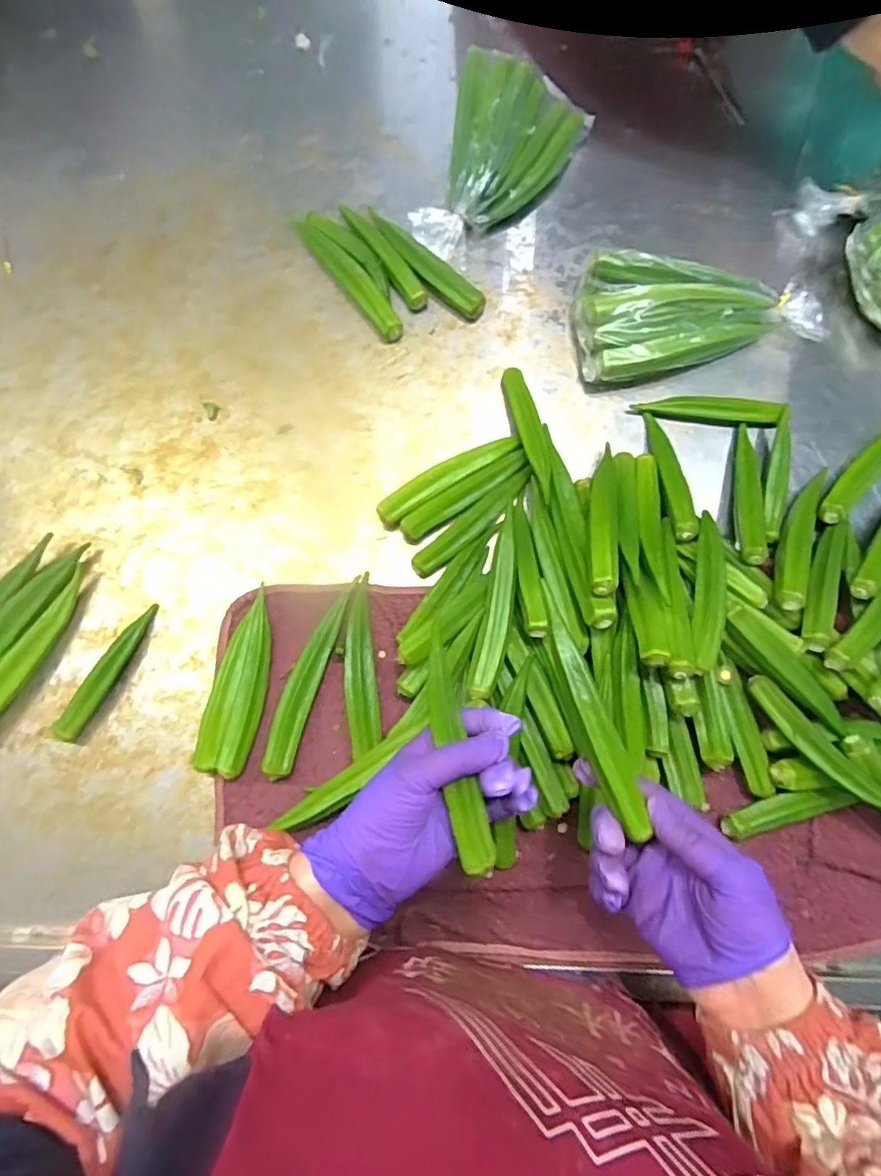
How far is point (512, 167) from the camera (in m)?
0.520
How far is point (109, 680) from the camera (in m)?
0.455
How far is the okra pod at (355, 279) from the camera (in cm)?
54.0
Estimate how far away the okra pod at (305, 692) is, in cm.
45.5
